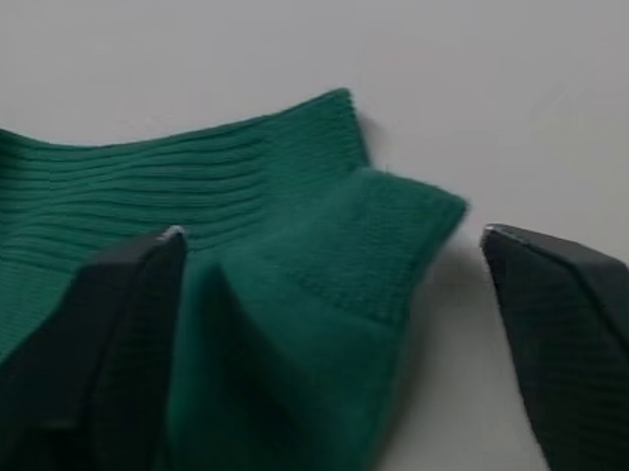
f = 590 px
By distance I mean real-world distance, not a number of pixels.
How far apart, point to point, are pixel 415,380 and pixel 451,389? Answer: 0.6cm
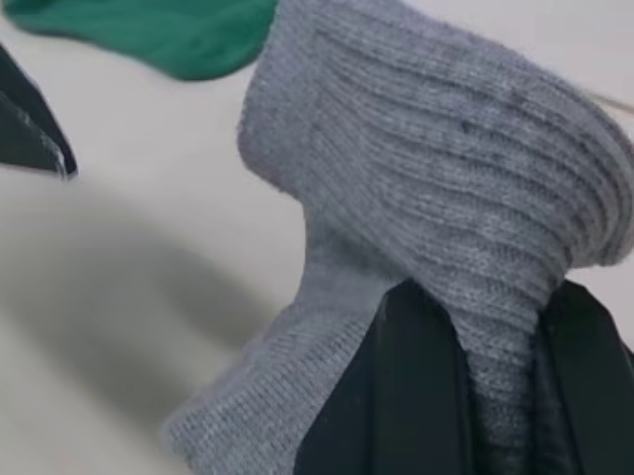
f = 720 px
How far apart, point to point, are pixel 143,30 and pixel 63,422? Answer: 24.3cm
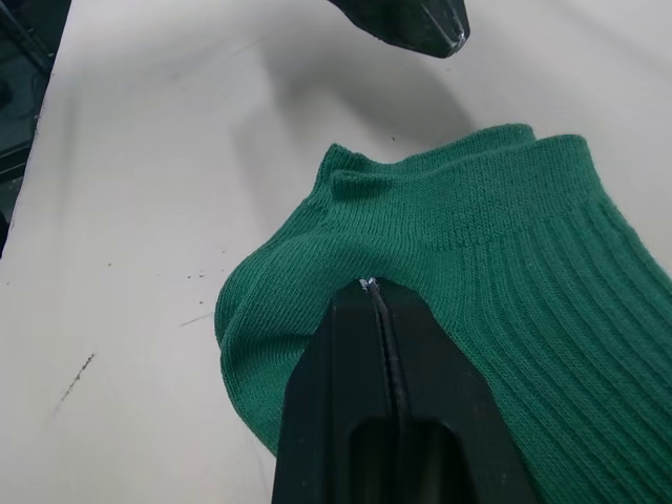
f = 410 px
How far apart, point to point, are pixel 440,42 and pixel 461,117? Answer: 4.9cm
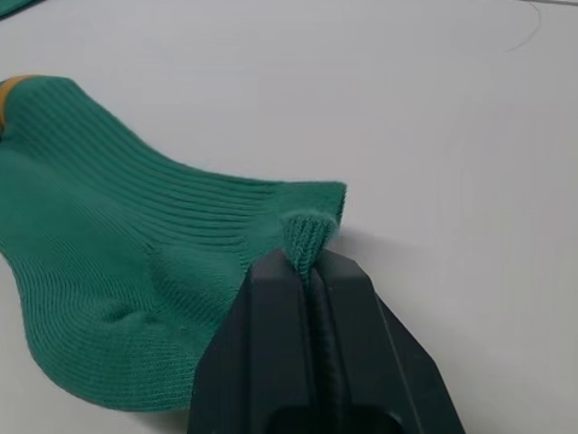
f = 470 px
How far apart, point to point, are pixel 52,103 and pixel 350,387? Answer: 18.7cm
